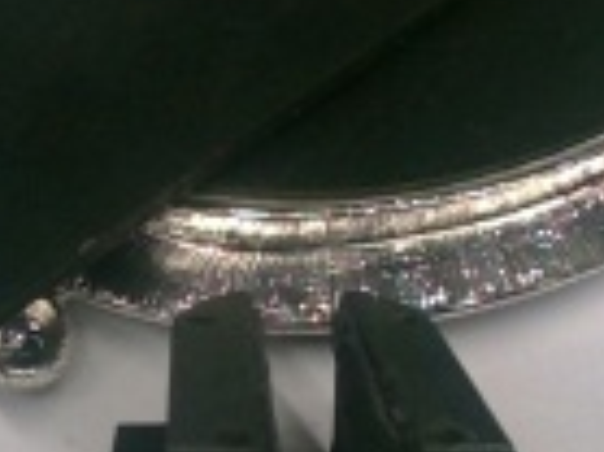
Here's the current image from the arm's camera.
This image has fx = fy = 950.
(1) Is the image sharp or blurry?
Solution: The image is blurry, with little fine detail visible.
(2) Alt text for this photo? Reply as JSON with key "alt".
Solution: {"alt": "Close-up of dark gripper jaws beside a shiny, curved silvery rim with a dark surface above it"}
(3) What's the 3D distance point (84, 6) to point (136, 393)? Tell me briefly.
Solution: 5.0 centimetres or so.
(4) In three-dimensional space, how far apart are point (58, 393) and the point @ (162, 32)? Tell me briefly.
Solution: Straight line: 4.8 centimetres.
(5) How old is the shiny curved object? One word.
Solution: Unknown
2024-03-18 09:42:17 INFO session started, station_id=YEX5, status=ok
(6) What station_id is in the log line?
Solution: The station_id in the log line is YEX5.
(7) In this photo, does the point @ (162, 32) lie less than 9 centimetres from the point the shot was taken from?
Solution: no
